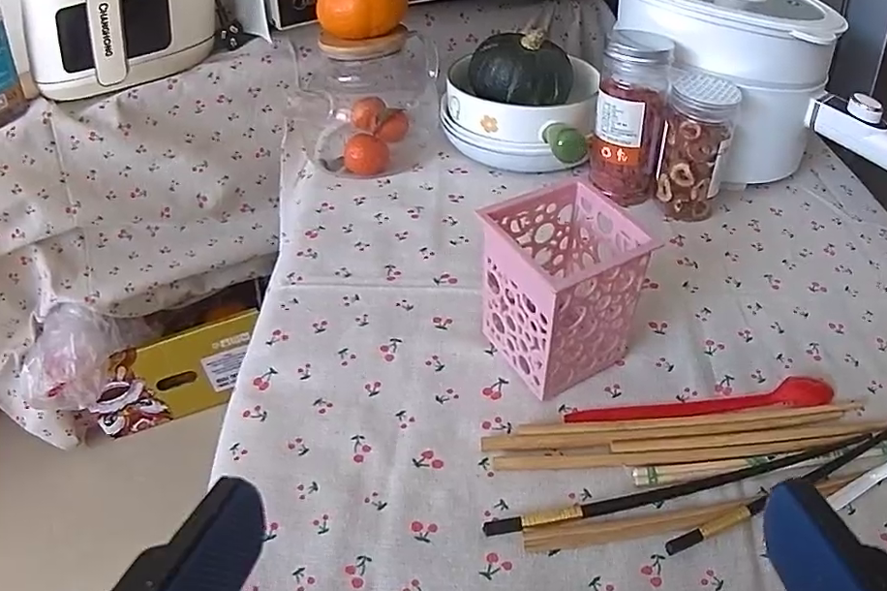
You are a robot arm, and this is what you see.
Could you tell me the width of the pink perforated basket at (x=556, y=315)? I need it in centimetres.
Just about 9.4 cm.

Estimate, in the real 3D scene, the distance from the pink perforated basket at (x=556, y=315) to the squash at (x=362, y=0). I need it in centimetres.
Around 32.9 cm.

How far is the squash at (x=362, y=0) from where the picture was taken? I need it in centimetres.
Maybe 43.8 cm.

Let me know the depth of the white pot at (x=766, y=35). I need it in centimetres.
Roughly 41.9 cm from the viewpoint.

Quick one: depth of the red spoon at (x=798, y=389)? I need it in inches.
Approximately 14.0 in.

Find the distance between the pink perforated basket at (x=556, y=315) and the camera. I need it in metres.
0.306 m.

